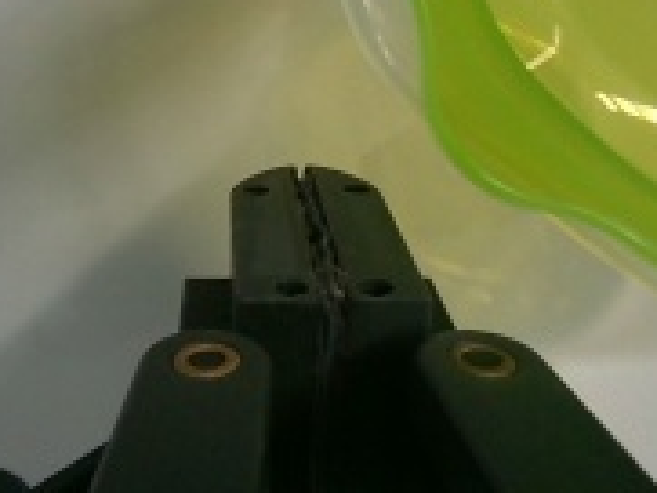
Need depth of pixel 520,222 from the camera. Roughly 5.8 in.
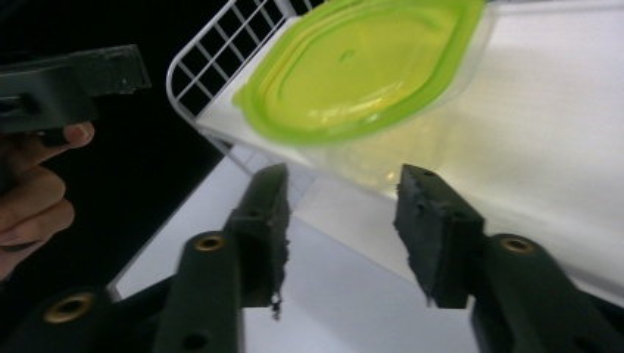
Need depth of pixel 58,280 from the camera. Roughly 19.9 in.
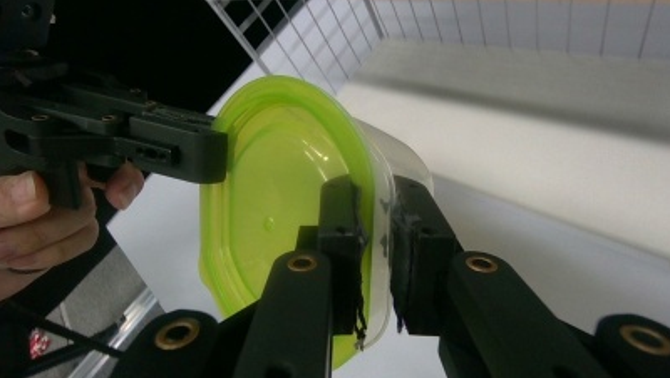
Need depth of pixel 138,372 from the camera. Roughly 1.9 in.
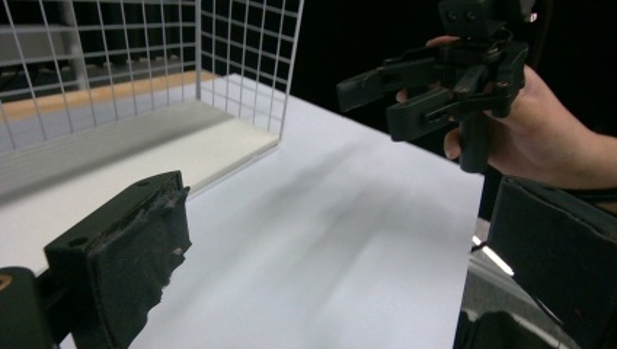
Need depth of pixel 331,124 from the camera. Roughly 21.0 in.
